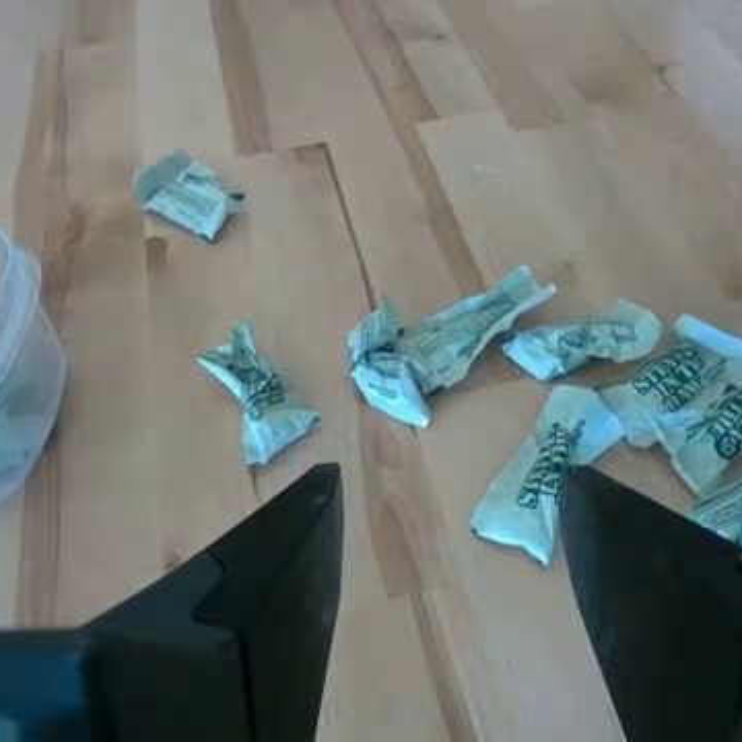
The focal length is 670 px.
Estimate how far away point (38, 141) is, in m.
0.33
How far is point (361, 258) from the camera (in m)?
0.27
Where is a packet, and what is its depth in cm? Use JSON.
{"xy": [578, 429], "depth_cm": 21.5}
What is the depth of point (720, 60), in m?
0.35
